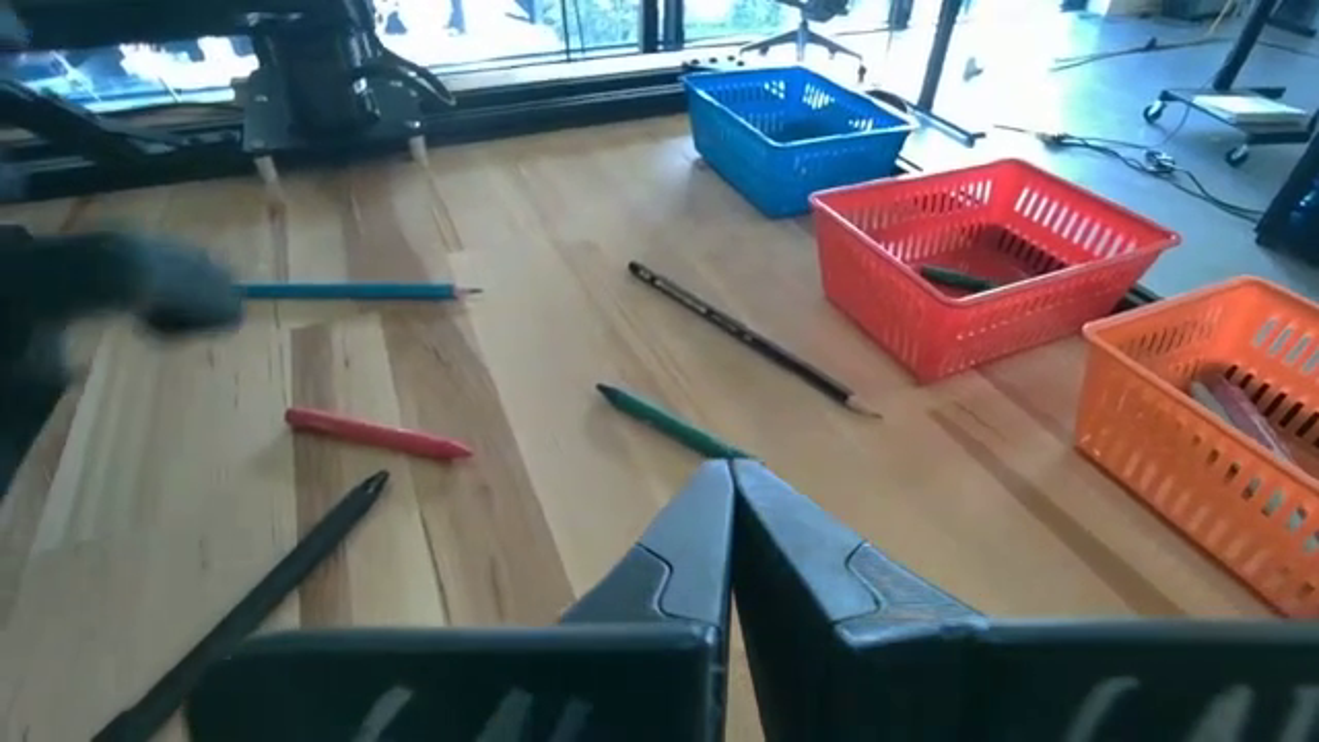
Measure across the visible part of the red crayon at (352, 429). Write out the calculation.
True size ≈ 8.5 cm
Edge pixels: (284, 415), (470, 455)
Apparent size = √((470 - 284)² + (455 - 415)²) = 190 px
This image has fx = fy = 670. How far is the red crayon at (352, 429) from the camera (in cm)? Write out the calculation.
Depth = focal length × true size / apparent size = 670 × 8.5 / 190 = 30.0 cm
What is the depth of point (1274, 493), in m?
0.220
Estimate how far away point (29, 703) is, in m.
0.201
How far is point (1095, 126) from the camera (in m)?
2.932
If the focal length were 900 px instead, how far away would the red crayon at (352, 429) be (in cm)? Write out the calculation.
Depth = focal length × true size / apparent size = 900 × 8.5 / 190 = 40.3 cm
